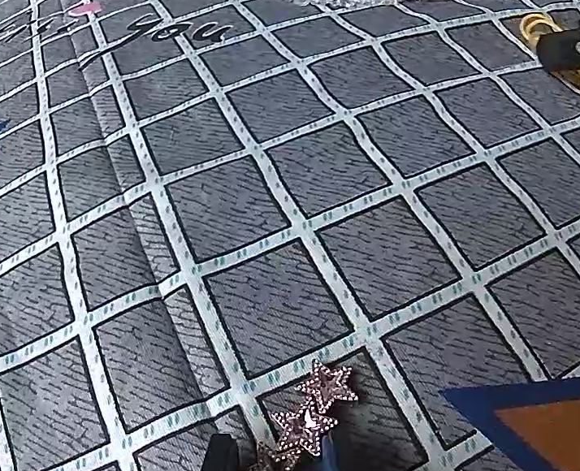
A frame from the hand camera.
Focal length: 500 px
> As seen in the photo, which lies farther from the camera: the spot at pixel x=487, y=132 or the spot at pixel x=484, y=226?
The spot at pixel x=487, y=132
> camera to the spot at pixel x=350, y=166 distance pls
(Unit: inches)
Approximately 7.3 in
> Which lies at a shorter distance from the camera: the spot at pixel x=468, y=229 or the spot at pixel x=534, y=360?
The spot at pixel x=534, y=360
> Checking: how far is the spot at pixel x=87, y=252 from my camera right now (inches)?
Approximately 6.7 in
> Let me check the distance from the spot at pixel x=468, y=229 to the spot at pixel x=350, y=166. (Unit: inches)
Approximately 1.9 in
